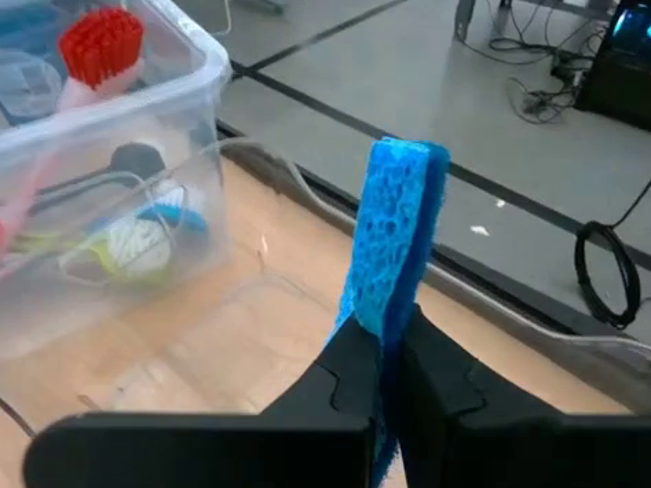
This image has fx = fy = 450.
**Question:** What depth does the camera see the spot at pixel (280, 43) at? Measure in metres.
**Answer:** 2.54 metres.

**Question:** What's the depth to the spot at pixel (490, 184)? Measure in metres.
**Answer:** 1.67 metres.

**Question:** Judging from the image, how far is the spot at pixel (280, 43) from the spot at pixel (575, 348)? Measure in metres.
**Answer:** 2.61 metres.

**Question:** what depth is the spot at pixel (527, 26) at
Measure in metres.
**Answer:** 2.62 metres.

**Question:** How far is it from the spot at pixel (386, 165) over to the spot at pixel (241, 68)? Measure in metres.
**Answer:** 2.46 metres.

